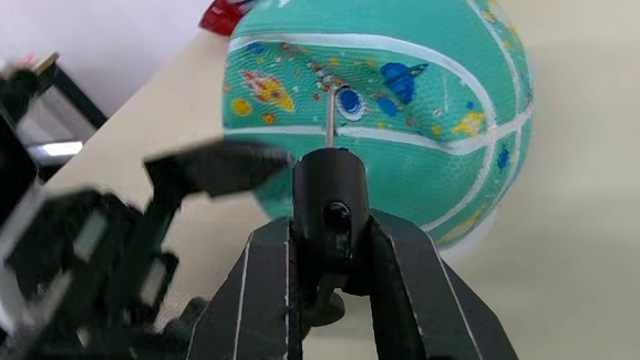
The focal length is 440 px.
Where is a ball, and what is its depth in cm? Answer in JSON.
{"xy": [394, 34], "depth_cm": 17.6}
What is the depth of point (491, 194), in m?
0.197
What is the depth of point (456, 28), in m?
0.180
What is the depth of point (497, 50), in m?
0.186
